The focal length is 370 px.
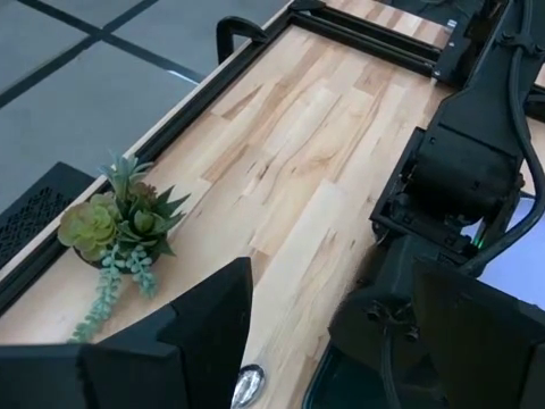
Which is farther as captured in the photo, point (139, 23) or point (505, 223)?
point (139, 23)

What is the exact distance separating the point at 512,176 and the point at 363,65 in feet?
1.756

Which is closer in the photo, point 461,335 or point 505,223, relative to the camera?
point 461,335

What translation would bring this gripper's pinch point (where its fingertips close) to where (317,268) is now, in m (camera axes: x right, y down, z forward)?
(0.041, 0.062, 0.360)

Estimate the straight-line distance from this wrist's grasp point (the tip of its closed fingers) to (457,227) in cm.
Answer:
17.4

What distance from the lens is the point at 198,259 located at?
1.544 ft

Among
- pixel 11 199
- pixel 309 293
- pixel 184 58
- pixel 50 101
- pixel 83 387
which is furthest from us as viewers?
pixel 184 58

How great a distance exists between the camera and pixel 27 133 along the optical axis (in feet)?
5.534

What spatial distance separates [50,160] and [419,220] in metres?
1.722

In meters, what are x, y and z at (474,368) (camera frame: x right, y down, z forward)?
(0.041, 0.033, 0.071)

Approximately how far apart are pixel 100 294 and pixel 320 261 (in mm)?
260

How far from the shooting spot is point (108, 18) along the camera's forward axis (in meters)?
2.199

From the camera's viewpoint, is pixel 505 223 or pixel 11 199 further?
pixel 11 199

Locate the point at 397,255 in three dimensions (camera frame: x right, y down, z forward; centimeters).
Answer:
(8.0, 3.2, 22.8)

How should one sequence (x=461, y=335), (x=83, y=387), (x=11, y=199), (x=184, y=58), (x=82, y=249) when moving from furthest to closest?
1. (x=184, y=58)
2. (x=11, y=199)
3. (x=82, y=249)
4. (x=461, y=335)
5. (x=83, y=387)

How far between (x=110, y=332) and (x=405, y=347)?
335 millimetres

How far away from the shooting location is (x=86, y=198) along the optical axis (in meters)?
0.483

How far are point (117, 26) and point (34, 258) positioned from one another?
2107 millimetres

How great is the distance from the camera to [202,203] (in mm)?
515

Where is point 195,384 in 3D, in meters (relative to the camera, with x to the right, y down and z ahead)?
(-0.013, 0.031, 0.064)

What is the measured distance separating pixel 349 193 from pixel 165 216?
263 millimetres

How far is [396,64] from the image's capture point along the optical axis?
27.80 inches

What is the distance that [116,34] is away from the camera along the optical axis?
211.4cm

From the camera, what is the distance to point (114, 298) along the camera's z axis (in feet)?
1.392

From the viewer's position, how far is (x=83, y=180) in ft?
2.822

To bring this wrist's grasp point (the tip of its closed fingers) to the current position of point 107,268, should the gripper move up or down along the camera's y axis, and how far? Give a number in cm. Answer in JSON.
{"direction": "down", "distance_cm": 4.8}

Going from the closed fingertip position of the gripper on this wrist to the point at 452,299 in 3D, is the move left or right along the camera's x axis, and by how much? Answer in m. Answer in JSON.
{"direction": "right", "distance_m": 0.022}
